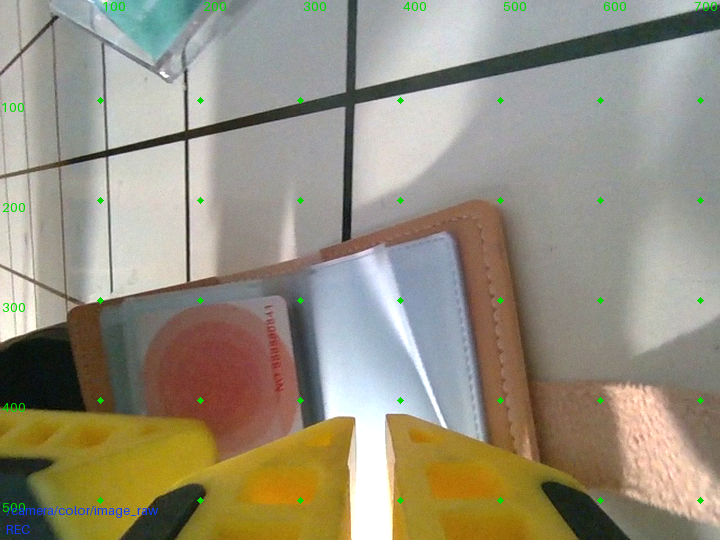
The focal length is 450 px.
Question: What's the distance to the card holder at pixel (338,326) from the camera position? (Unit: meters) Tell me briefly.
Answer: Around 0.125 m.

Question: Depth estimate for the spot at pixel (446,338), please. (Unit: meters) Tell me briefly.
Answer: It's 0.104 m away.

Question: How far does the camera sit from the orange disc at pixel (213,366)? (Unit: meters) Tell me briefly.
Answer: It's roughly 0.139 m from the lens.

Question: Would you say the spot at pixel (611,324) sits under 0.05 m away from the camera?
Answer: no

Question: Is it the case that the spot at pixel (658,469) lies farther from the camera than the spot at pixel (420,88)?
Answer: no

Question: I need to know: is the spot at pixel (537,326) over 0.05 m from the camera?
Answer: yes

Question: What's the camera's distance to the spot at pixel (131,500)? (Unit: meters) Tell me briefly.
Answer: The spot at pixel (131,500) sits about 0.105 m away.

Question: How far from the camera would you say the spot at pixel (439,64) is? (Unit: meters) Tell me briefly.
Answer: Around 0.107 m.

